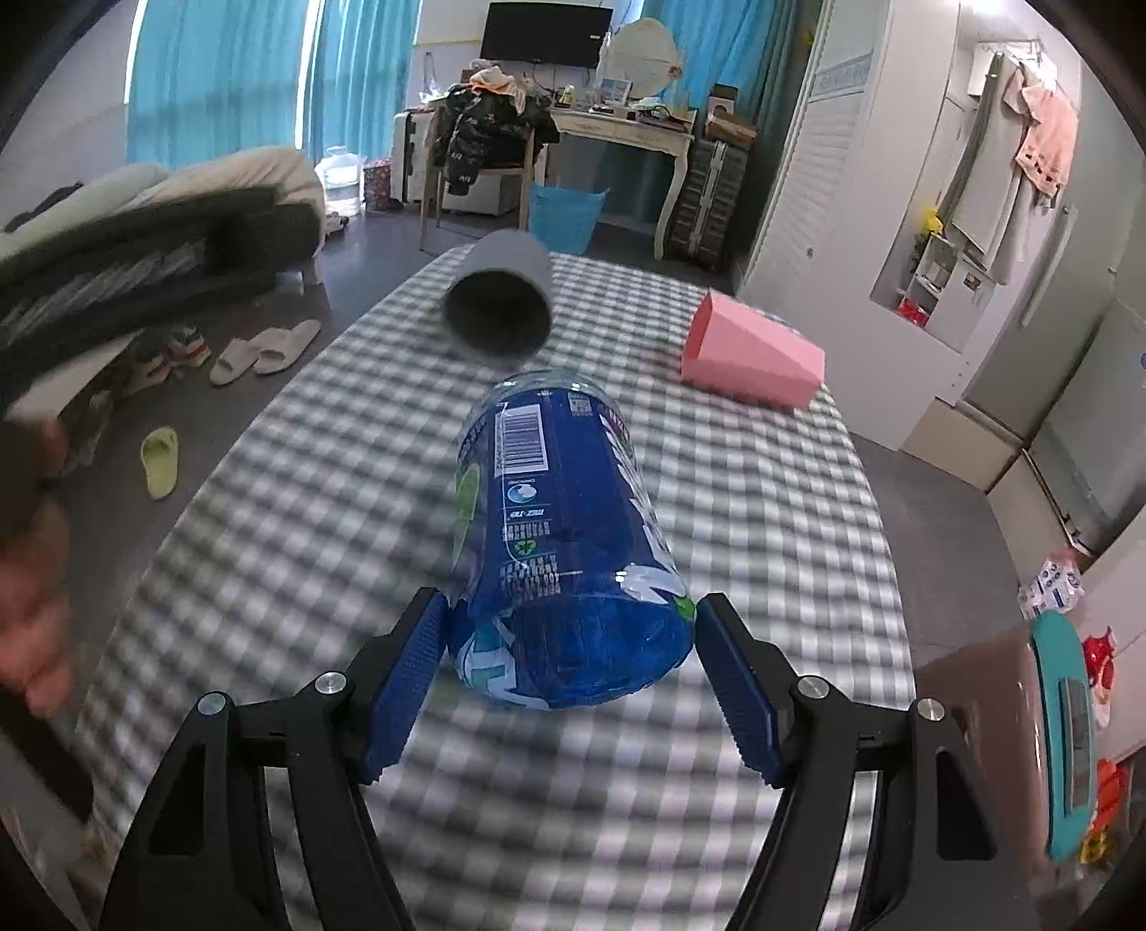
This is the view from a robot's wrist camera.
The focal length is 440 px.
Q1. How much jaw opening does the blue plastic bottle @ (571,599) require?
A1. 0.056 m

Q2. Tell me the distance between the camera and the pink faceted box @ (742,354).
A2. 0.272 m

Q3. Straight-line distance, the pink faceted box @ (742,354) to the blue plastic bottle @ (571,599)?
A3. 0.240 m

